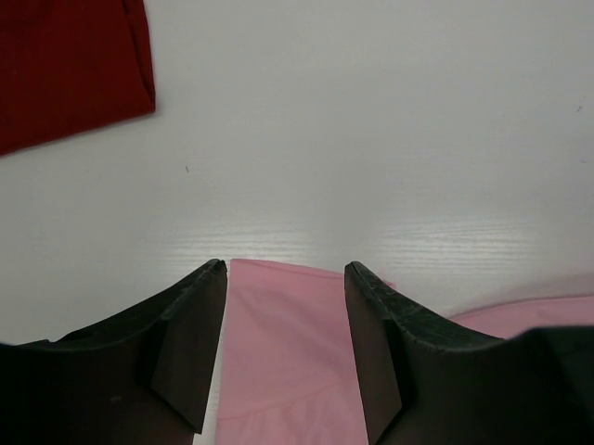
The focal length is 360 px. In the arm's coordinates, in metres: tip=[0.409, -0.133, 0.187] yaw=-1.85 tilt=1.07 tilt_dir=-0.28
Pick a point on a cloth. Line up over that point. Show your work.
Cloth: at (77, 67)
Going straight down, the gripper lands at: (294, 281)
Gap right in the picture ≈ -0.191 m
Gap up in the picture ≈ 0.189 m
Picture right, in the arm's axes = (cos(yaw), sin(yaw)) = (cos(-1.85), sin(-1.85)) = (-0.276, -0.961)
Picture up, in the arm's axes = (-sin(yaw), cos(yaw)) = (0.961, -0.276)
Move = gap right × picture right + gap up × picture up = -0.191 × (-0.276, -0.961) + 0.189 × (0.961, -0.276) = (0.234, 0.131) m
New position = tip + move = (0.409, -0.133) + (0.234, 0.131) = (0.643, -0.002) m
Distance to move = √(0.234² + 0.131²) = 0.268 m
Lined up already (within 0.02 m)? 0.268 ≥ 0.02, so no
